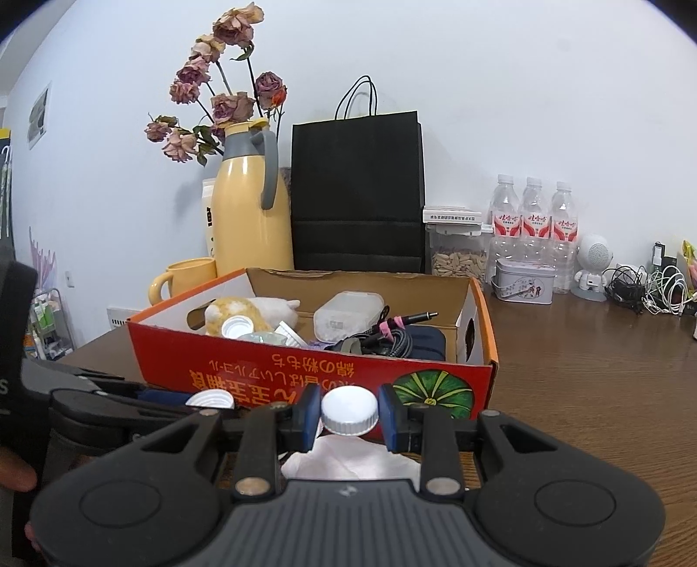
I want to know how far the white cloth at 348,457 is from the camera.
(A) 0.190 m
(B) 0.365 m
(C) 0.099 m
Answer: A
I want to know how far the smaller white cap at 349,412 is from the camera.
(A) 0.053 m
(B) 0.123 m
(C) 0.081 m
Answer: B
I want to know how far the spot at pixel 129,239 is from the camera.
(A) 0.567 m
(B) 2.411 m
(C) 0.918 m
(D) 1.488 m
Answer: C
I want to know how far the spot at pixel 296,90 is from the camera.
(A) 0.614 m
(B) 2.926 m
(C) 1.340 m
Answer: A
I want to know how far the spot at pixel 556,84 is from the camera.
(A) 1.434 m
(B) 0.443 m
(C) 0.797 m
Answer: B
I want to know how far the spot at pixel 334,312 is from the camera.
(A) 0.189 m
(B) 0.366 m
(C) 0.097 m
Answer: B
